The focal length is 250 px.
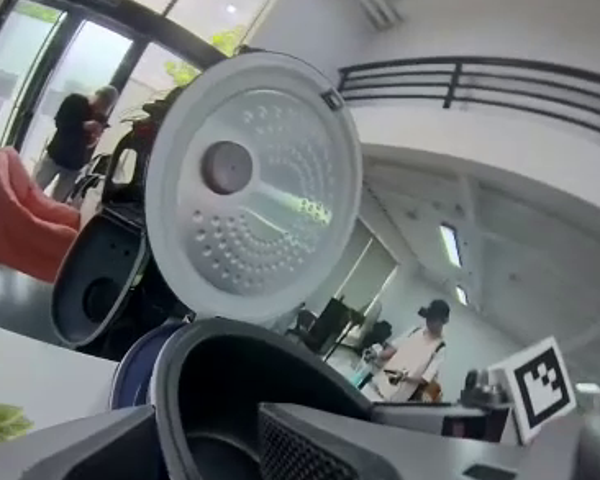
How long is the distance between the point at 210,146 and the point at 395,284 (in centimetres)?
650.5

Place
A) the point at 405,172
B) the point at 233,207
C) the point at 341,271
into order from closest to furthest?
1. the point at 233,207
2. the point at 405,172
3. the point at 341,271

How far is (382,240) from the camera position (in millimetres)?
5223

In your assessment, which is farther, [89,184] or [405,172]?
[405,172]

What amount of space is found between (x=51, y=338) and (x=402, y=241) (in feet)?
20.046

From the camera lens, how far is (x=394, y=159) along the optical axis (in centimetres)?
300.8

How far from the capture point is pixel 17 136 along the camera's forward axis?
1357 millimetres

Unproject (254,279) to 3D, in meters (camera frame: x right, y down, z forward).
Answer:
(-0.047, 0.042, 0.264)

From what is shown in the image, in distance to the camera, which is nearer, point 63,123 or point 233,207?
point 233,207

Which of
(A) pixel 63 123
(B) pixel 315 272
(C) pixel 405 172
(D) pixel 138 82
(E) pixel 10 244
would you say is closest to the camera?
(B) pixel 315 272

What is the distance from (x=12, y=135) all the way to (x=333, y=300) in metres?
5.126

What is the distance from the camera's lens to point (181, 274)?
0.191 metres

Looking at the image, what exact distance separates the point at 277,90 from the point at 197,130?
8.7 centimetres

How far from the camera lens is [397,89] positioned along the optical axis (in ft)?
9.018

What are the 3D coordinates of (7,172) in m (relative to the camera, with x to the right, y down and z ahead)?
(-1.639, -0.524, 0.794)

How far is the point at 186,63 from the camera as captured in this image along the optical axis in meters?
2.381

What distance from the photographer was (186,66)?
7.854 feet

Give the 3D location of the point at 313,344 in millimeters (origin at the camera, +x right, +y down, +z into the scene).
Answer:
(320, 1814, 4240)

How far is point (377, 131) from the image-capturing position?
8.167 feet

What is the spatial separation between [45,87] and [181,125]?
3.021 metres

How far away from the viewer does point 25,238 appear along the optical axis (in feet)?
2.432

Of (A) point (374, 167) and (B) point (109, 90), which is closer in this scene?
(B) point (109, 90)

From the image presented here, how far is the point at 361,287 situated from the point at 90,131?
5239mm
